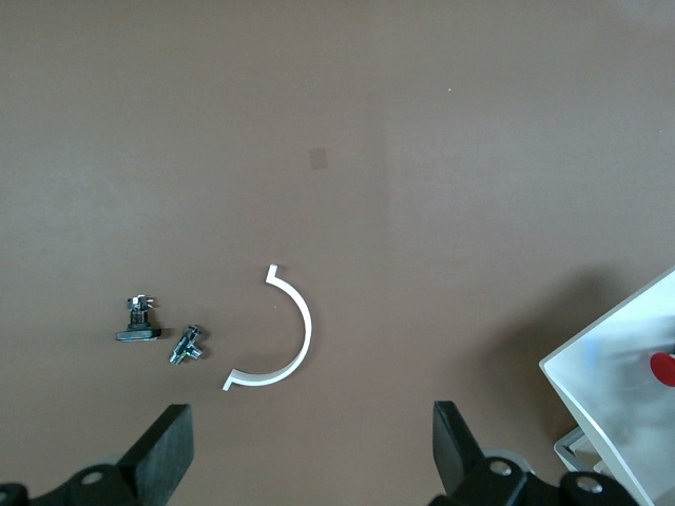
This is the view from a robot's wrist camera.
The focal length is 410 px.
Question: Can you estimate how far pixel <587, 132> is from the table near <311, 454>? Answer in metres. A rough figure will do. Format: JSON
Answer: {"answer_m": 0.63}

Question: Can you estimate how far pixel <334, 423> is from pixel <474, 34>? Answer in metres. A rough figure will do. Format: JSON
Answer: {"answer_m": 0.60}

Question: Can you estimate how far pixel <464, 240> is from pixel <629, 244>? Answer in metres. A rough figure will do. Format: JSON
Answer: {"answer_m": 0.25}

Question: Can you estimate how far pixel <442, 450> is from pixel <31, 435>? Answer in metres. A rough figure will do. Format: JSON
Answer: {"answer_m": 0.70}

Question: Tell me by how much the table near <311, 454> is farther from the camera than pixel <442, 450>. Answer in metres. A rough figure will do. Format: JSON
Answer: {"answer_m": 0.48}

